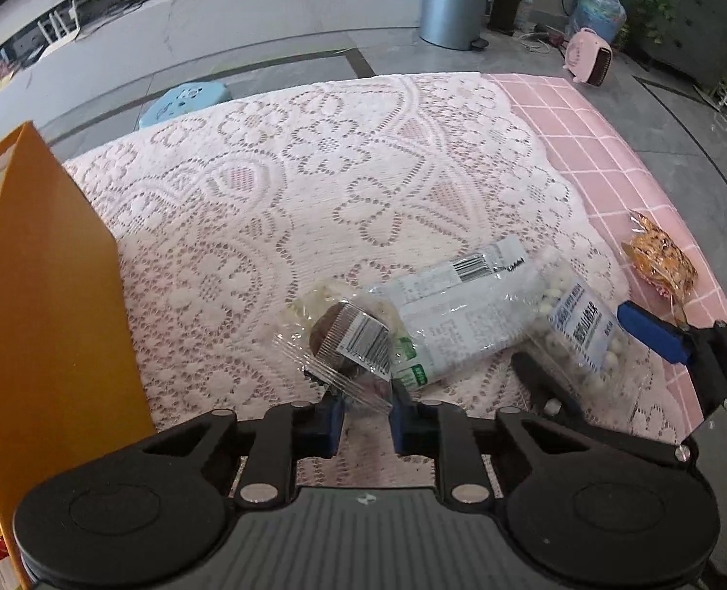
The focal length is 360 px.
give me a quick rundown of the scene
A black gripper is over a table covered with white lace on top of a pink checked cloth. Several packaged items are lying on the cloth, and there's an orange-yellow box-like thing along the left side. Behind the table there's a grey floor with a few things standing on it.
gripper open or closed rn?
It's partly open, with a gap between the fingers.
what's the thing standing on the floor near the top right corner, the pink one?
a small pink box-like thing with a dark front
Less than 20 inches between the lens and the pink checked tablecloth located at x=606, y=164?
yes
